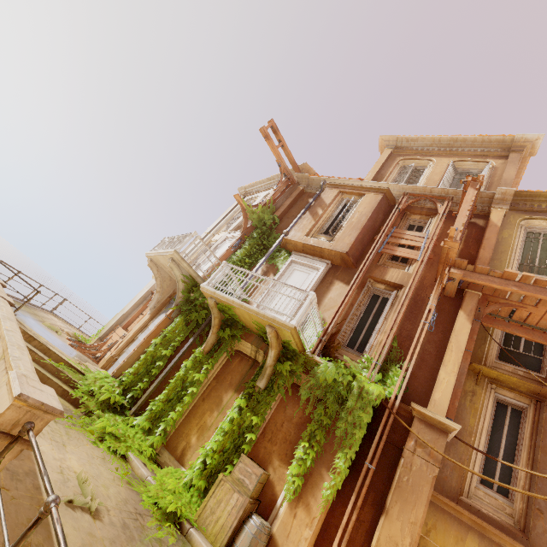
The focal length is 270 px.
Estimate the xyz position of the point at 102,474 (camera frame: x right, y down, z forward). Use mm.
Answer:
(-3268, 3858, 5242)

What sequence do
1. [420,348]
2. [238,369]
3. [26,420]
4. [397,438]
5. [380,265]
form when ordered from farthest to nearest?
[380,265] > [238,369] > [420,348] > [397,438] > [26,420]

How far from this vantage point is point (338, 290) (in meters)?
9.57

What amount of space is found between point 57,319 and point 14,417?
15568 mm

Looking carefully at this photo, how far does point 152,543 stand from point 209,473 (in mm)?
2183

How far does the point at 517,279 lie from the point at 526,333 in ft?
9.81

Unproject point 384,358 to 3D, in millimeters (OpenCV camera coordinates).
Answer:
(3026, 2325, 7477)

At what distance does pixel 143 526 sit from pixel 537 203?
16.5 meters

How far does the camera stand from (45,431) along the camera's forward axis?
17.1 ft

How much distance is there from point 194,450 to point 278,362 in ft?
10.6

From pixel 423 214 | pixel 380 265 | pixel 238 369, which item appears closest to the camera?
pixel 238 369

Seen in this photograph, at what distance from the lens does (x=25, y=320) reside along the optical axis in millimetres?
9445

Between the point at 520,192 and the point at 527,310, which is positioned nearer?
the point at 527,310

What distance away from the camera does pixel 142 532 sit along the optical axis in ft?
14.8

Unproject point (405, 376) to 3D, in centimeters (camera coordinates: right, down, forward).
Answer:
(347, 270, 718)

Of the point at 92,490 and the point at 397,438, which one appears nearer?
the point at 92,490

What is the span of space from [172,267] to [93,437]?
5.69 metres

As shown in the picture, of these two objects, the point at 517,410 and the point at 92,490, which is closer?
the point at 92,490

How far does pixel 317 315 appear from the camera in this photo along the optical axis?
808 cm

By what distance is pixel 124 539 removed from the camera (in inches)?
159

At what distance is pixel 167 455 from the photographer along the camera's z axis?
24.4 feet

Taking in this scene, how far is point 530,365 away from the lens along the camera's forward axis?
8281 millimetres

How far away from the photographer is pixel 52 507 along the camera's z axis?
1980mm
